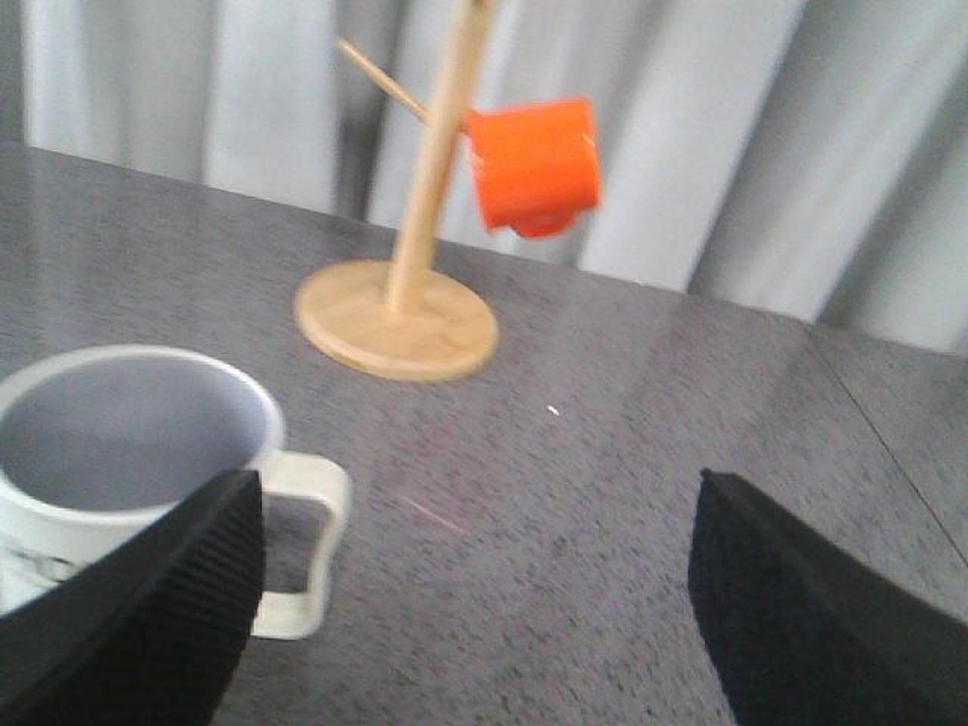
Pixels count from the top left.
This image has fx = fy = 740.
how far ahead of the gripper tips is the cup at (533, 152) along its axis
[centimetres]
approximately 32.1 cm
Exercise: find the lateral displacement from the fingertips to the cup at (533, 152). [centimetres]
right by 2.4 cm
